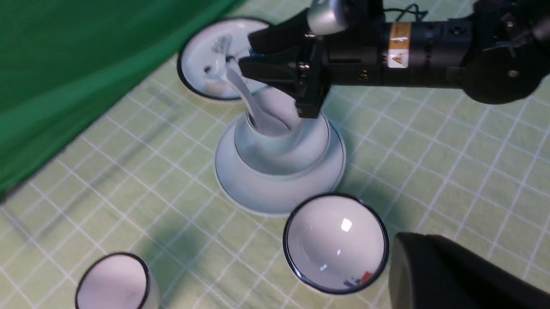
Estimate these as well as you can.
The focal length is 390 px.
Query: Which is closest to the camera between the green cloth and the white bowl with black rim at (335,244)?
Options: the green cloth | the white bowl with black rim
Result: the white bowl with black rim
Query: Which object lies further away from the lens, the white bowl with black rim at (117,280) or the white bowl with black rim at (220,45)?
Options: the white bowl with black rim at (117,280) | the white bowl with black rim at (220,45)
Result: the white bowl with black rim at (220,45)
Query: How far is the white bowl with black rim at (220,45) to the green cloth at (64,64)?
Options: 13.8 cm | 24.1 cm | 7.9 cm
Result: 24.1 cm
